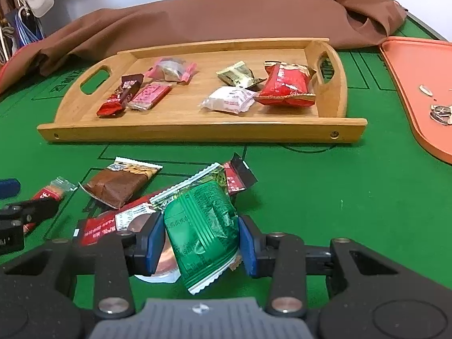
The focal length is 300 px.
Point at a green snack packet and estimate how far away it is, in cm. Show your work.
Position in the image: (201, 225)
Edge pixels: (170, 241), (238, 222)
Apparent size = sqrt((238 - 170)^2 + (241 - 222)^2) = 71 px
Actual size: about 3.2 cm
Distance = focal length * actual size / apparent size = 300 * 3.2 / 71 = 13.5 cm
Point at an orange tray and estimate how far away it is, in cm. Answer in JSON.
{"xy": [444, 74], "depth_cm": 33.3}
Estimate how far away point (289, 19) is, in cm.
48.6
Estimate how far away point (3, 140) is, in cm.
40.0
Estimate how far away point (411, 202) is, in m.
0.20
